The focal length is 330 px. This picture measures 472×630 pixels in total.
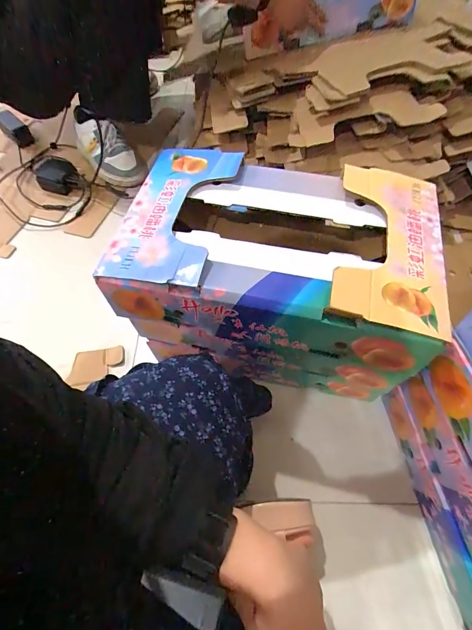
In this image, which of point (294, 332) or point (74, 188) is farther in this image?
point (74, 188)

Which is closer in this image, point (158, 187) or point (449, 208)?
point (158, 187)

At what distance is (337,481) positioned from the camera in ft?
1.735

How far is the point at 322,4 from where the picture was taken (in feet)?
2.268

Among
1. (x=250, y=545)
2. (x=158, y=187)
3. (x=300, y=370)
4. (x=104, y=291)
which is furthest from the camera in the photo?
(x=300, y=370)

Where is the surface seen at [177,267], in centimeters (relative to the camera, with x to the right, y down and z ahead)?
(-6.7, -5.4, 37.9)

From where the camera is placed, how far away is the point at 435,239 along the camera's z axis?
1.311 feet

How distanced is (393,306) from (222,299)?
180mm

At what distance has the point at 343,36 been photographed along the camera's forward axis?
2.531 ft

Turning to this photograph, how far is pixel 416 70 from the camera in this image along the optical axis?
66.2 centimetres

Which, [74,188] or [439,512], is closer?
[439,512]

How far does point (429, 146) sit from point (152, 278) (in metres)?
0.675

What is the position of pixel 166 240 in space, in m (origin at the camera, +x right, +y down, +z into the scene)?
(-0.084, -0.089, 0.400)

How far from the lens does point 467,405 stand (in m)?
0.343

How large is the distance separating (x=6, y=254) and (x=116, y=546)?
72.7cm

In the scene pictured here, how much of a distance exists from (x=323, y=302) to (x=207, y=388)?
0.161m

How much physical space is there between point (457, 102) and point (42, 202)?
1.006m

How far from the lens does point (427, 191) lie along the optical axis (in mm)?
446

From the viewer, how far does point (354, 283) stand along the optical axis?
0.353 meters

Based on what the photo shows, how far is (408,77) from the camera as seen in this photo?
26.21 inches

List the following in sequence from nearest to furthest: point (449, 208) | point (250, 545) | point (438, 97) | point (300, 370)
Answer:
1. point (250, 545)
2. point (300, 370)
3. point (438, 97)
4. point (449, 208)

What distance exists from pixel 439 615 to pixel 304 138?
2.677 feet

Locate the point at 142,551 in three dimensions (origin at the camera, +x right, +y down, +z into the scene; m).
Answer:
(-0.082, 0.206, 0.289)
